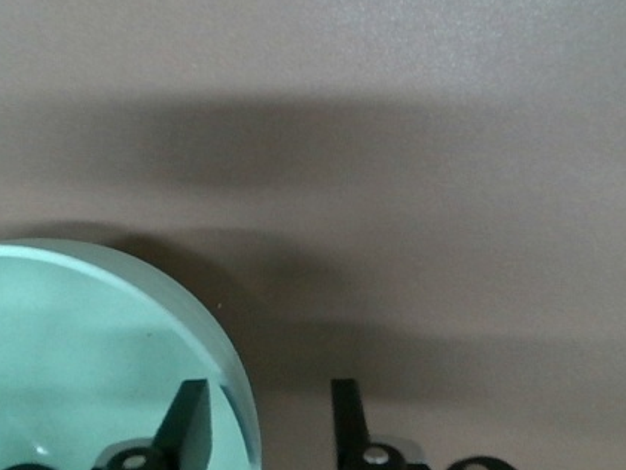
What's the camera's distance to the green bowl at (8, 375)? around 21.6 centimetres
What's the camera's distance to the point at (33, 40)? around 18.8 centimetres
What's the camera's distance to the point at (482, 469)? around 11.2 centimetres
